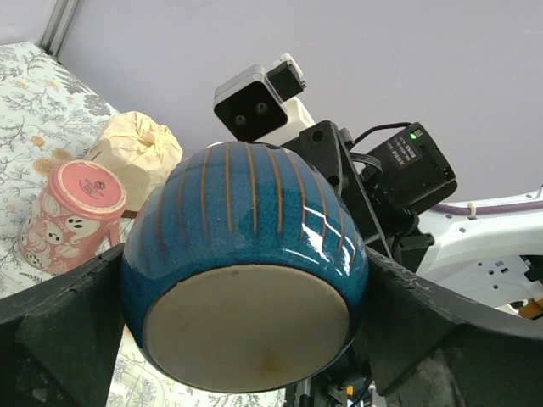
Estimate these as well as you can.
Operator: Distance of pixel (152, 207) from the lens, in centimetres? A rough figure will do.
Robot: 12 centimetres from the camera.
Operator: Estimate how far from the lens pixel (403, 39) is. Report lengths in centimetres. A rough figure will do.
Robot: I'd estimate 65 centimetres.
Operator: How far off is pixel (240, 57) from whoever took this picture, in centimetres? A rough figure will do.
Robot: Looks like 70 centimetres.
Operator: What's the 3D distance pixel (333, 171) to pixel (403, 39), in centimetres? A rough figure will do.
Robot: approx 54 centimetres
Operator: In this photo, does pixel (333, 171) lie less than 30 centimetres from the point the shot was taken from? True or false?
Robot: True.
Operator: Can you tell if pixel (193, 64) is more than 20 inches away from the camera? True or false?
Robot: True.
